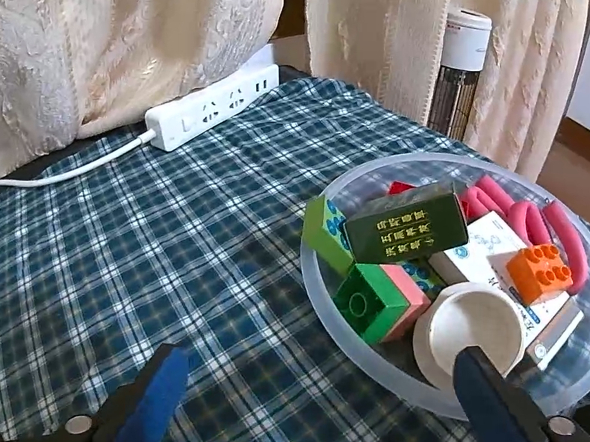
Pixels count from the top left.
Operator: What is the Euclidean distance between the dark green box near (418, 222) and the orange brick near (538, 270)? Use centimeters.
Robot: 8.0
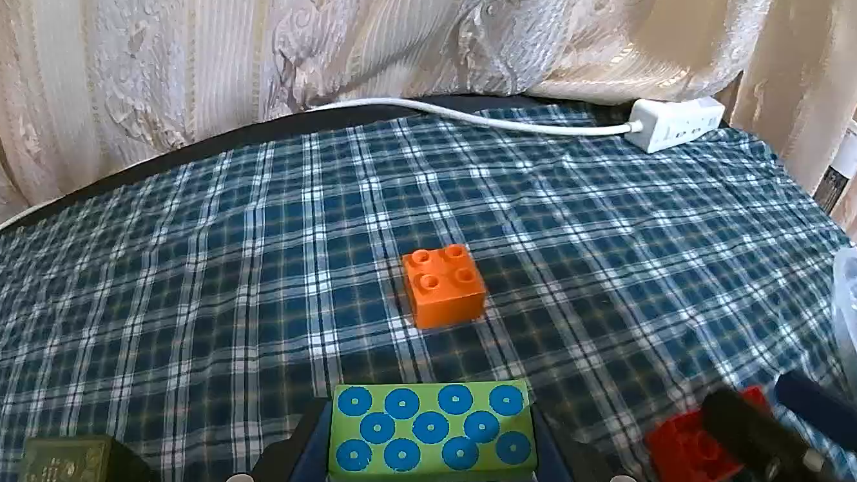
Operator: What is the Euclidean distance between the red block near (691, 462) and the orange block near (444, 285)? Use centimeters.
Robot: 12.7
